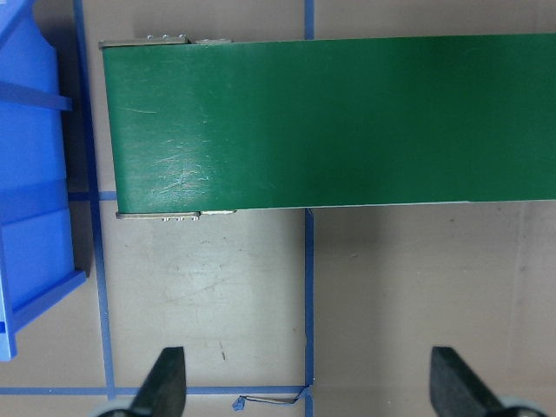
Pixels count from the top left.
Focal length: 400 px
### What is the separation between the fingertips and the blue bin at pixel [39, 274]? Roughly is fine.
335 millimeters

